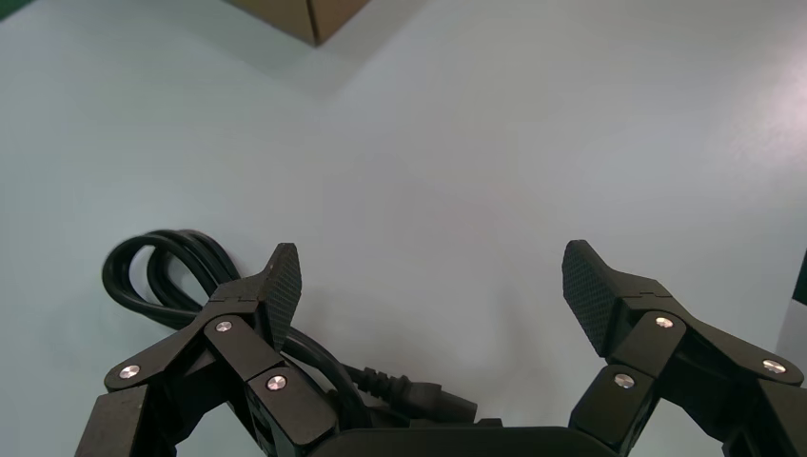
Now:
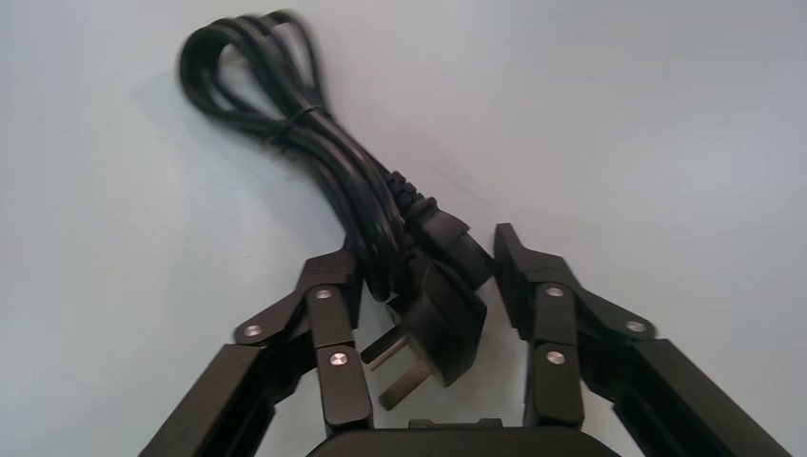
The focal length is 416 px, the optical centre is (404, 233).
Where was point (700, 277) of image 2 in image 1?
[524, 343]
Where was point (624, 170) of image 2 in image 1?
[459, 274]
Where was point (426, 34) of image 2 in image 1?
[298, 193]
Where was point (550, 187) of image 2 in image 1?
[409, 299]
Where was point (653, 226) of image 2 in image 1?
[486, 312]
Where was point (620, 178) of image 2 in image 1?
[457, 281]
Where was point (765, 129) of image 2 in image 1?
[547, 222]
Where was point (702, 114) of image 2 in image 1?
[505, 219]
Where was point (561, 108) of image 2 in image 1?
[408, 234]
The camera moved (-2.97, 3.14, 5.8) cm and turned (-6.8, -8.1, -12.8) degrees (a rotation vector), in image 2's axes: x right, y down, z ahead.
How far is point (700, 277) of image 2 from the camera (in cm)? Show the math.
Match in image 1: (524, 343)
Lens distortion: small
Corrected for the turn = (524, 343) rotated by (6.8, 8.1, 12.8) degrees = (563, 326)
Shift in x = 563 - 700 = -137 px
Pixels from centre = 563 - 404 = 159 px
Depth = (focal length · move right - pixels from centre · move ahead) / shift = (416 · (-2.97) - 159 · 5.8) / (-137) = (-1235.52 - 922.2) / (-137) = -2157.72 / (-137) = 15.7 cm
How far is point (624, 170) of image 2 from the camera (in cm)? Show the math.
Match in image 1: (459, 274)
Lens distortion: small
Corrected for the turn = (459, 274) rotated by (6.8, 8.1, 12.8) degrees = (514, 243)
Shift in x = 514 - 624 = -110 px
Pixels from centre = 514 - 404 = 110 px
Depth = (focal length · move right - pixels from centre · move ahead) / shift = (416 · (-2.97) - 110 · 5.8) / (-110) = (-1235.52 - 638) / (-110) = -1873.52 / (-110) = 17.0 cm
